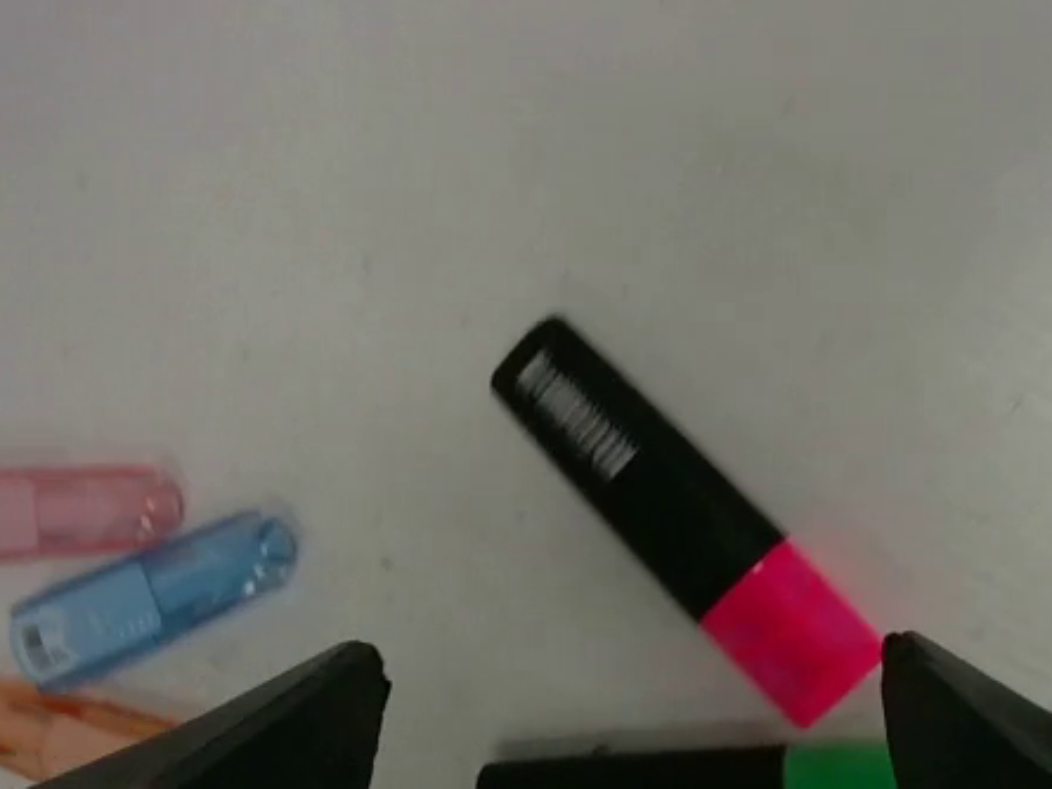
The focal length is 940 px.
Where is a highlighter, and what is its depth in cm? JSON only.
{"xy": [698, 535], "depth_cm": 19.8}
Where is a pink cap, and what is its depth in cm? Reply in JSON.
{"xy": [783, 622], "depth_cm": 19.4}
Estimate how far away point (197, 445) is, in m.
0.243
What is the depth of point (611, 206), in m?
0.215
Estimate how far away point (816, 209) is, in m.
0.204
